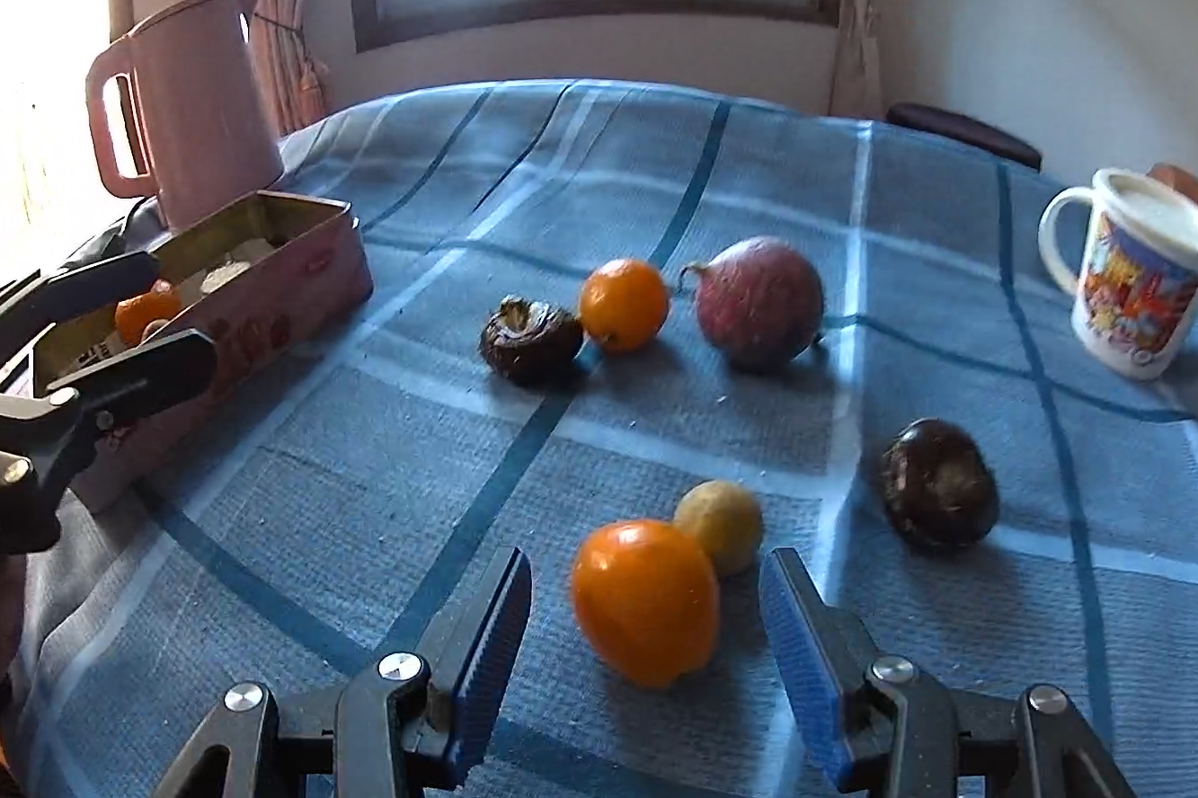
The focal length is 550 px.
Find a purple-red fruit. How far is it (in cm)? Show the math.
Position in the image: (758, 298)
Endpoints: (734, 244), (786, 362)
Span in pixels = sqrt((786 - 734)**2 + (362 - 244)**2) = 129 px
Actual span ~ 4.8 cm
Distance = focal length * actual span / span in pixels = 550 * 4.8 / 129 = 20.5 cm
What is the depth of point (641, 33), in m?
1.305
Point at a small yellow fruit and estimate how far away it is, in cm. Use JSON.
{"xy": [717, 513], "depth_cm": 14.2}
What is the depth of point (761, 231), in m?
0.303
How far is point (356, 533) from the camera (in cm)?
15.6
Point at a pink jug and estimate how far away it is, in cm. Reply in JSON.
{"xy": [213, 132], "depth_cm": 32.9}
